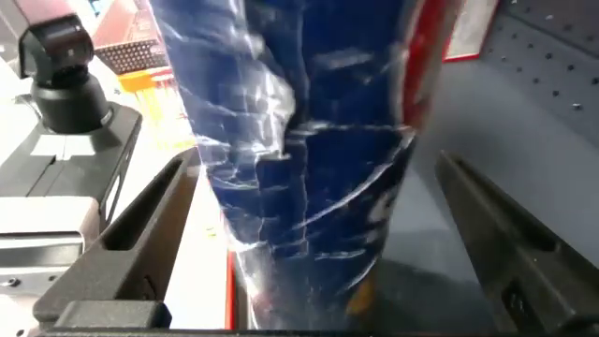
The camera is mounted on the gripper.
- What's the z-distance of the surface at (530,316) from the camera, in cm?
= 7.4
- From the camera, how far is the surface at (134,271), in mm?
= 72
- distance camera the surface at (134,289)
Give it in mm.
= 72
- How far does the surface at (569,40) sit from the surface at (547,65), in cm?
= 2.6
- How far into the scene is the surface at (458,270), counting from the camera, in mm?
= 195
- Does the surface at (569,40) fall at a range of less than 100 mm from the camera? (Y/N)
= N
